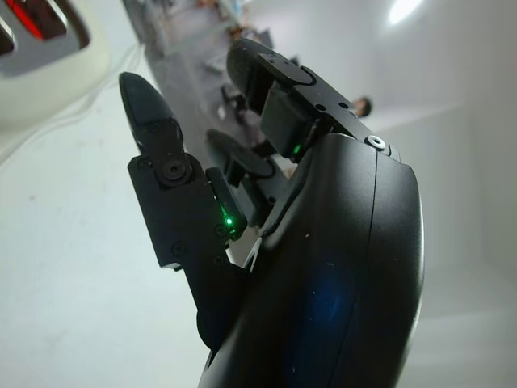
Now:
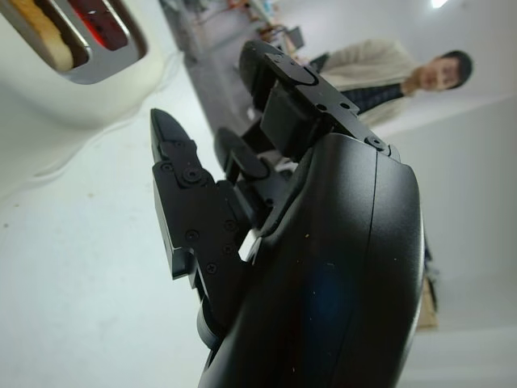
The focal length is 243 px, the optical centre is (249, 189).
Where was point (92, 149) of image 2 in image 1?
[35, 147]
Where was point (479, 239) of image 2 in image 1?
[432, 234]
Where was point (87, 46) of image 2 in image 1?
[12, 35]
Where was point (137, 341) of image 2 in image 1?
[89, 355]
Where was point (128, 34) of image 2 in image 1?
[66, 23]
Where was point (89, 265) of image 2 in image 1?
[30, 276]
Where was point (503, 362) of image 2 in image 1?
[458, 348]
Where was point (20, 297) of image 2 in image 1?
out of view
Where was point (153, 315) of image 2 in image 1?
[107, 326]
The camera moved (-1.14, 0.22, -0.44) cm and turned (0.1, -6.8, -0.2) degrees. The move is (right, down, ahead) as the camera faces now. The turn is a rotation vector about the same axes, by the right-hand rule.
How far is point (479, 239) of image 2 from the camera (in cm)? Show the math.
Match in image 1: (432, 234)
Lens distortion: small
Corrected for the turn = (432, 234) rotated by (-0.1, 6.8, 0.2) degrees = (482, 240)
Shift in x = 482 - 479 = 3 px, too small to triangulate
Estimated depth: about 252.7 cm
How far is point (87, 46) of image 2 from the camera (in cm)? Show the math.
Match in image 1: (12, 35)
Lens distortion: too large to triangulate
Estimated depth: about 12.6 cm
